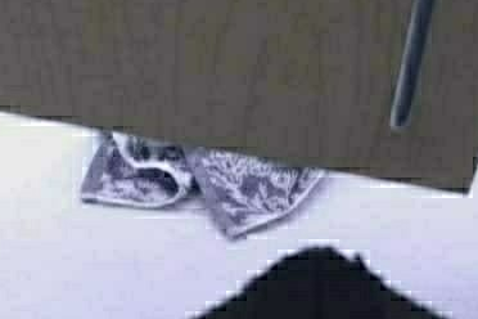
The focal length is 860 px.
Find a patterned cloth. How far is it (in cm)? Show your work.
Pixel: (247, 193)
Edges: (89, 167), (294, 208)
Apparent size = √((294 - 89)² + (208 - 167)²) = 209 px
True size ≈ 17.6 cm
Depth = focal length · true size / apparent size = 860 · 17.6 / 209 = 72.4 cm
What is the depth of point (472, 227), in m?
0.759
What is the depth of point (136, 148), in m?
0.731
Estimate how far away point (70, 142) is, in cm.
77.0
